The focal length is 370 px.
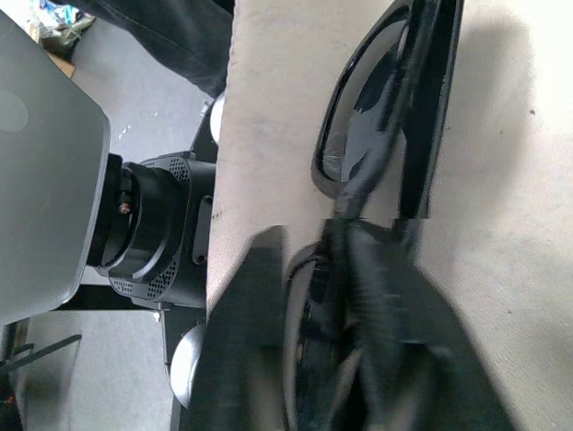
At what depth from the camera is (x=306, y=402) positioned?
86 mm

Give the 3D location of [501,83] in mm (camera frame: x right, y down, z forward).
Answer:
(64, -39, 107)

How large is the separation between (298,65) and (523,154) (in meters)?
0.091

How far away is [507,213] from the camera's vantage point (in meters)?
0.097

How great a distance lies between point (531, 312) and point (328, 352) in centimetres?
5.1

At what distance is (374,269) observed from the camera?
0.237ft

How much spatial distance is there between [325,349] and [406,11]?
0.298 feet

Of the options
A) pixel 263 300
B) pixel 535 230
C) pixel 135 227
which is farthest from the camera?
pixel 135 227

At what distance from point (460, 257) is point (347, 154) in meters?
0.042

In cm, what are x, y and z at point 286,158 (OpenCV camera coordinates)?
(0.0, -2.2, 13.8)

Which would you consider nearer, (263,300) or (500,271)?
(263,300)

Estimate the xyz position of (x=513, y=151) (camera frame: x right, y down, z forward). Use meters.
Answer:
(0.063, -0.018, 0.100)

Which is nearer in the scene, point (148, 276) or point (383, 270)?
point (383, 270)

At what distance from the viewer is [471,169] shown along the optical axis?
10.5cm

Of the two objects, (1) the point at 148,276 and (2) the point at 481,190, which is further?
(1) the point at 148,276

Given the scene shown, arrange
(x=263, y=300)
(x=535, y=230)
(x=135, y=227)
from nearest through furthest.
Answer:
1. (x=263, y=300)
2. (x=535, y=230)
3. (x=135, y=227)

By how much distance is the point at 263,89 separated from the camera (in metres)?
0.150

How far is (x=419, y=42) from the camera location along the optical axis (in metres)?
0.091

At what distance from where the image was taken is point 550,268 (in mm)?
88

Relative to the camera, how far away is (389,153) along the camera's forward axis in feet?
0.292

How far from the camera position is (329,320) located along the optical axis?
0.282ft

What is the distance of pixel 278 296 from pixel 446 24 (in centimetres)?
8.0
